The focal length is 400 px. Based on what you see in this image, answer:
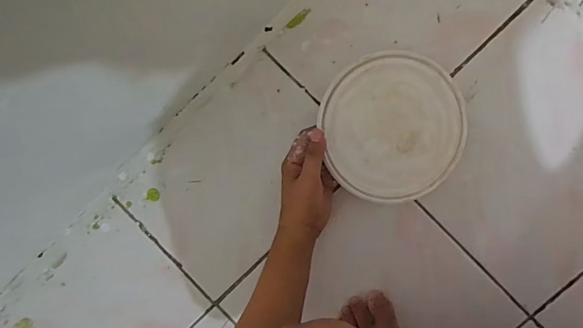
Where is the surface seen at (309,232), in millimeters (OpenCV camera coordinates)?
(20, 80, 470)

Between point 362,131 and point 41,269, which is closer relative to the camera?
point 362,131

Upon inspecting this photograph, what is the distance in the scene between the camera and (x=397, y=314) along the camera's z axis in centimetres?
53.1

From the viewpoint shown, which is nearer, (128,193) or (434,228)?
(434,228)

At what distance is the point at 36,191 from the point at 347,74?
15.57 inches

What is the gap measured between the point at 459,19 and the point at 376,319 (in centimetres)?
40.1

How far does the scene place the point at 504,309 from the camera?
0.531m

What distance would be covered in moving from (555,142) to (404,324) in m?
0.301

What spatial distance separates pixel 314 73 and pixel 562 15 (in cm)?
31.1

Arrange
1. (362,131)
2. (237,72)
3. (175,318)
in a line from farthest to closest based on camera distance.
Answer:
(175,318), (237,72), (362,131)

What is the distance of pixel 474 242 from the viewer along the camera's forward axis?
52.5 centimetres

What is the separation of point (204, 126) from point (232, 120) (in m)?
0.039

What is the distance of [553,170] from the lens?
0.506 meters

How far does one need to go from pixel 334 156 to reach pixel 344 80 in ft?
0.300

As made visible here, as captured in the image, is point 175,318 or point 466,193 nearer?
point 466,193

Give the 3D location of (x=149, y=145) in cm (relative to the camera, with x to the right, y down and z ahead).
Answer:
(-19.9, -2.5, 56.3)

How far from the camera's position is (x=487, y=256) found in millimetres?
525

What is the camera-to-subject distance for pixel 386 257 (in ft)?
1.758

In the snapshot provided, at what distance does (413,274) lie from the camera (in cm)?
53.0

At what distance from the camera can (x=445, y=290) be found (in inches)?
20.77

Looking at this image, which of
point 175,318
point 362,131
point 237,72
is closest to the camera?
point 362,131

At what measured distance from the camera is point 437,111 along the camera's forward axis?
48.7 cm

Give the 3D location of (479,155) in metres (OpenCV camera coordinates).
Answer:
(0.242, -0.011, 0.518)
